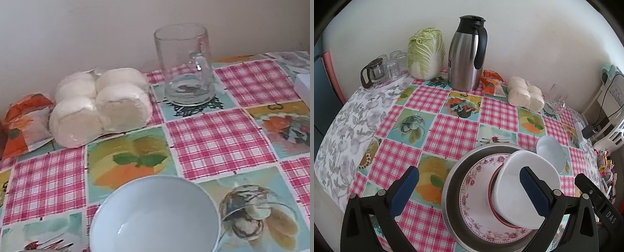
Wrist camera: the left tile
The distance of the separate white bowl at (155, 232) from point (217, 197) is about 9.1 centimeters.
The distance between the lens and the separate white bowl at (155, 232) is 25.6 centimeters.
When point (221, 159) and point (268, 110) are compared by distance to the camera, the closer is point (221, 159).
